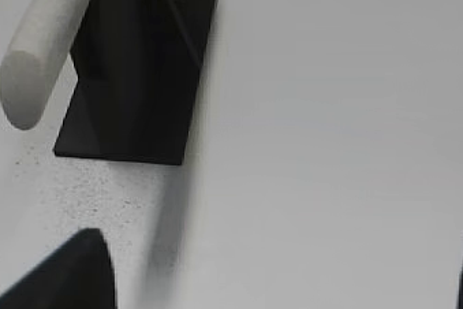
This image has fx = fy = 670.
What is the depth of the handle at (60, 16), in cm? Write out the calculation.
Actual size ≈ 2.0 cm
Endpoints: (31, 4), (78, 24)
Size in pixels = √((78 − 31)² + (24 − 4)²) = 51 px
Distance = focal length × actual size ÷ size in pixels = 670 × 2.0 ÷ 51 = 26.3 cm
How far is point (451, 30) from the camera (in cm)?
49.4
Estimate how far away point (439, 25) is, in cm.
49.6
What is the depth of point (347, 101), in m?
0.45
